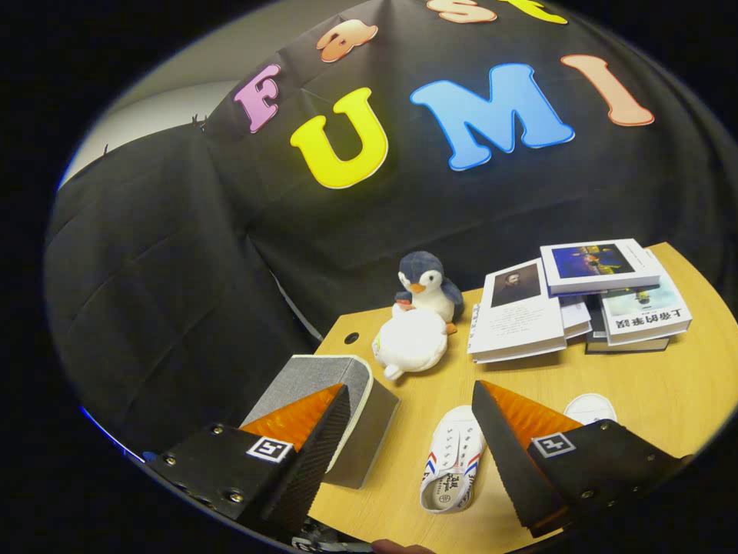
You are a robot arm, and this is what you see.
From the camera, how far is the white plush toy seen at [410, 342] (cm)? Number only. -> 52.7
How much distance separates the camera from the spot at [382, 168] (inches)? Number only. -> 26.3
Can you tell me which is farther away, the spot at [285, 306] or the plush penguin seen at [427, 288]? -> spot at [285, 306]
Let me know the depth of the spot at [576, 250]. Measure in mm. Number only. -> 432
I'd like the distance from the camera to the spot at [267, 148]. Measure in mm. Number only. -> 818
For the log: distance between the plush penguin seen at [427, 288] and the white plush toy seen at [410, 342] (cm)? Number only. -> 14.8
